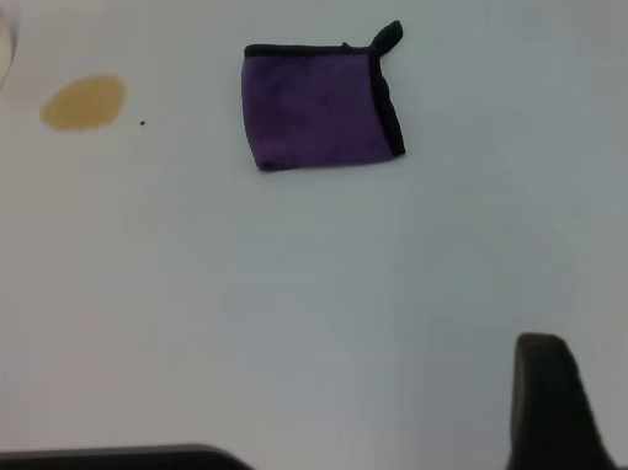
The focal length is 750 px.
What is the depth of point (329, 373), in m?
0.479
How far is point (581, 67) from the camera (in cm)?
61.2
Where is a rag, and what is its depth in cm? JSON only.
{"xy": [323, 111], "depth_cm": 57.9}
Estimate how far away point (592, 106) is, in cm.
59.0
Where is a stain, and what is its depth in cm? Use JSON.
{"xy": [83, 102], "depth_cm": 59.5}
